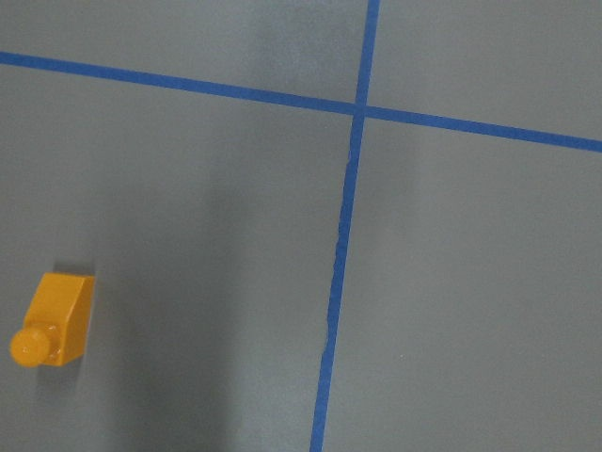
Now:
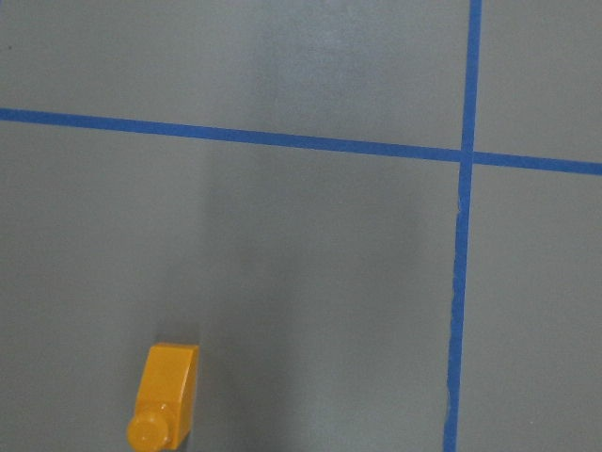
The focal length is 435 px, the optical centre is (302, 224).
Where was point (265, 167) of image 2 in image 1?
[167, 110]
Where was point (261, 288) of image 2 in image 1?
[157, 225]
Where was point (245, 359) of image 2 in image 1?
[140, 290]
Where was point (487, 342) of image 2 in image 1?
[366, 282]
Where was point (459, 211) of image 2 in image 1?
[349, 161]
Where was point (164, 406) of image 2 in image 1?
[52, 327]
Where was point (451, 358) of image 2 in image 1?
[332, 295]
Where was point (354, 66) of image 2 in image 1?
[258, 17]
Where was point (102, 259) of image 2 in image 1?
[2, 191]
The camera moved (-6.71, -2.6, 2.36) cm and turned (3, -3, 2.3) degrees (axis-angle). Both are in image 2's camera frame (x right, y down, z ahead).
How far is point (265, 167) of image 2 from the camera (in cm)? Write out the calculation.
Same point in image 1: (167, 110)
Lens distortion: small
Corrected for the turn = (167, 110) rotated by (-3, 3, -2.3) degrees = (189, 140)
Shift in x = 189 - 265 = -76 px
Pixels from centre = 189 - 302 = -113 px
Depth = (focal length * move right - pixels from centre * move ahead) / shift = (435 * (-6.71) - (-113) * 2.36) / (-76) = (-2918.85 - (-266.68)) / (-76) = -2652.17 / (-76) = 34.9 cm
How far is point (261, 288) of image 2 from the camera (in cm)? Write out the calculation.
Same point in image 1: (157, 225)
Lens distortion: small
Corrected for the turn = (157, 225) rotated by (-3, 3, -2.3) degrees = (182, 253)
Shift in x = 182 - 261 = -79 px
Pixels from centre = 182 - 302 = -120 px
Depth = (focal length * move right - pixels from centre * move ahead) / shift = (435 * (-6.71) - (-120) * 2.36) / (-79) = (-2918.85 - (-283.2)) / (-79) = -2635.65 / (-79) = 33.4 cm
